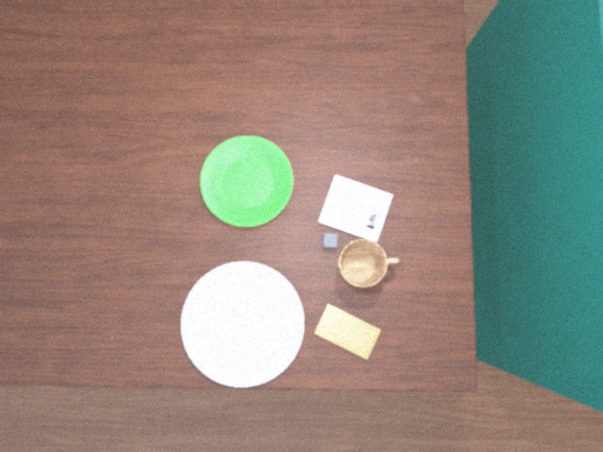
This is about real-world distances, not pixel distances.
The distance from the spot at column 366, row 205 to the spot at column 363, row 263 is 12.8 centimeters.
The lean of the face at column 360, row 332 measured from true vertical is 89 deg.
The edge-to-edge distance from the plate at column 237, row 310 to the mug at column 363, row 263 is 10.5 centimeters.
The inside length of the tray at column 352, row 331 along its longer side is 11.7 centimeters.
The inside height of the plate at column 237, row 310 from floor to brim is 1.6 centimeters.
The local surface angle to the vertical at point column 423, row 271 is 90 deg.
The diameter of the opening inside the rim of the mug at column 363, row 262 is 9.2 centimeters.
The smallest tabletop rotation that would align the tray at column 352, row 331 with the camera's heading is 62 deg.
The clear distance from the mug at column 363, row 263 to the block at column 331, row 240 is 1.7 centimeters.
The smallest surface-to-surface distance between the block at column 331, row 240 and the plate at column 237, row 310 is 10.7 centimeters.
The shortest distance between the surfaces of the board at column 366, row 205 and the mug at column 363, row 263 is 2.1 centimeters.
